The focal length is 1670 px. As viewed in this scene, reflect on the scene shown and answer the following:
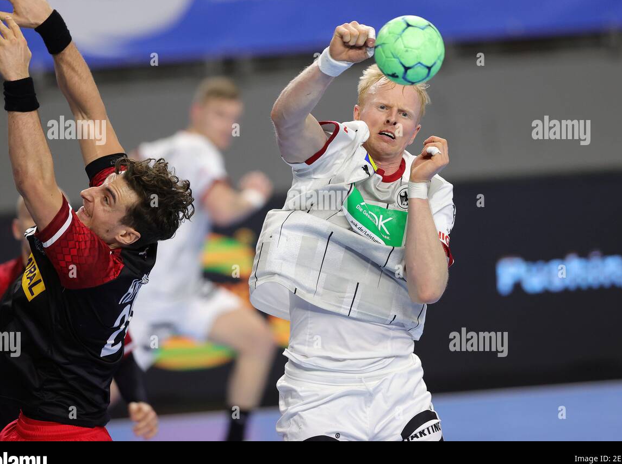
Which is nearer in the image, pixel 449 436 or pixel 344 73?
pixel 449 436

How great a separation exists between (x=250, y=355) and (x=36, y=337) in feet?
24.2

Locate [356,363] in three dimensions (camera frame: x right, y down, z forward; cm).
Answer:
(17, 51, 645)

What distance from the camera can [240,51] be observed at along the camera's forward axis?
46.5 ft

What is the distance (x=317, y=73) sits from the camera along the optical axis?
604 cm

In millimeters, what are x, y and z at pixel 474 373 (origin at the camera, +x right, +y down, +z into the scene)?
(1472, 1271, 15022)

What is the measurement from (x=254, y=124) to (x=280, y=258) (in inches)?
323

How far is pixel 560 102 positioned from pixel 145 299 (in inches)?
181

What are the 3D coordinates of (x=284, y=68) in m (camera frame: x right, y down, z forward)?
(-0.23, -1.46, 14.87)

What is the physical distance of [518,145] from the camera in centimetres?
1543

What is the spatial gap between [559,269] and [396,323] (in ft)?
27.8

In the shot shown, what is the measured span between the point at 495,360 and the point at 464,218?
55.6 inches

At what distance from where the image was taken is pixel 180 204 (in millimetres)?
6486

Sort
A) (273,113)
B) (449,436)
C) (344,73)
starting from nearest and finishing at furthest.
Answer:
(273,113) → (449,436) → (344,73)

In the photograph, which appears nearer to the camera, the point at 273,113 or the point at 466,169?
the point at 273,113

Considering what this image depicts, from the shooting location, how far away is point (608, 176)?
15354mm

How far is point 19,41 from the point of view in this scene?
5.79 meters

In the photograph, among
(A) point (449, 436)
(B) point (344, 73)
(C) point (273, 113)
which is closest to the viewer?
(C) point (273, 113)

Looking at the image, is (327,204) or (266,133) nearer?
(327,204)

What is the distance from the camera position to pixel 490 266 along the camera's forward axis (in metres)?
14.9

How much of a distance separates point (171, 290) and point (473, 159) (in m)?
3.42

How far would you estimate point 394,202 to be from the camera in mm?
6760

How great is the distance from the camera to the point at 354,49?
6.04 metres
